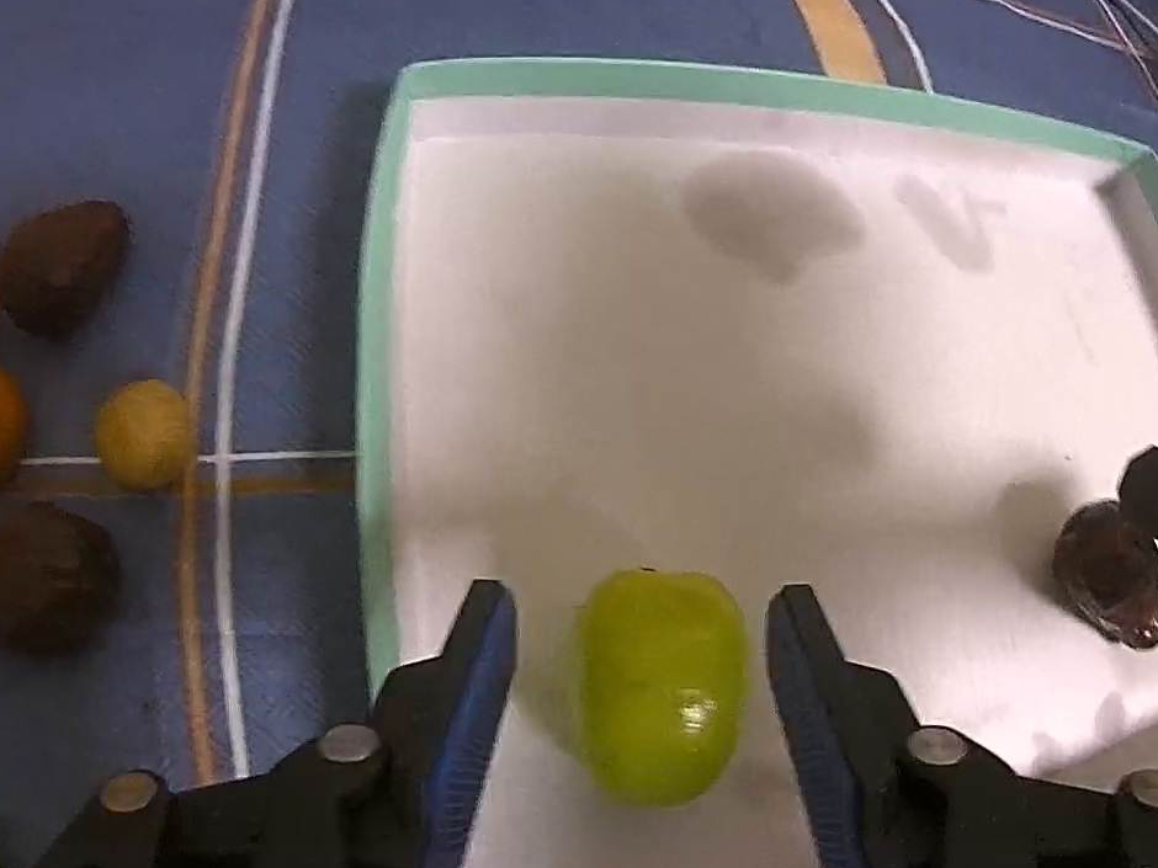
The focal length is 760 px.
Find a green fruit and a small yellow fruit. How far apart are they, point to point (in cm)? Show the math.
Green fruit: pixel (658, 638), depth ≈ 14.2 cm
Small yellow fruit: pixel (144, 443), depth ≈ 15.5 cm
Difference in the image plane ≈ 12.8 cm
Depth difference = 15.5 - 14.2 = 1.3 cm
Distance = √(difference in the image plane² + depth difference²) = √(12.8² + 1.3²) = 12.9 cm
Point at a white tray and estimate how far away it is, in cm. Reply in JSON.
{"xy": [760, 331], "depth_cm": 21.5}
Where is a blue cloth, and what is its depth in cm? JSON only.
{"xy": [192, 54], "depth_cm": 21.4}
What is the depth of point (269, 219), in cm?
20.0
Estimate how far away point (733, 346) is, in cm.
21.1
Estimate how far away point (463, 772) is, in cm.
7.8
